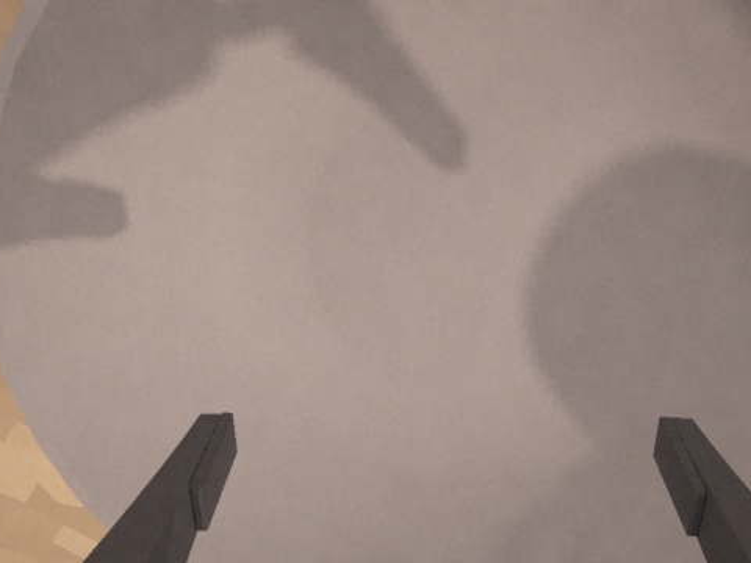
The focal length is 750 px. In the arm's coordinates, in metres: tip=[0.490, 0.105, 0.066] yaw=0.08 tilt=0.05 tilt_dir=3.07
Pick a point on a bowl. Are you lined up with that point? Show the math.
Bowl: pixel (463, 263)
Spot straight below the gripper: (453, 292)
Offset right in the image: about 0.003 m
Offset up in the image: about 0.008 m
Image right, in the arm's axes = (cos(yaw), sin(yaw)) = (cos(0.08), sin(0.08)) = (0.997, 0.080)
Image up, in the arm's axes = (-sin(yaw), cos(yaw)) = (-0.080, 0.997)
Move = offset right * image right + offset up * image up = 0.003 * (0.997, 0.080) + 0.008 * (-0.080, 0.997) = (0.002, 0.008) m
New position = tip + move = (0.490, 0.105) + (0.002, 0.008) = (0.492, 0.113) m
Length of the move = sqrt(0.002^2 + 0.008^2) = 0.008 m
Lined up (within 0.02 m)? 0.008 < 0.02, so yes
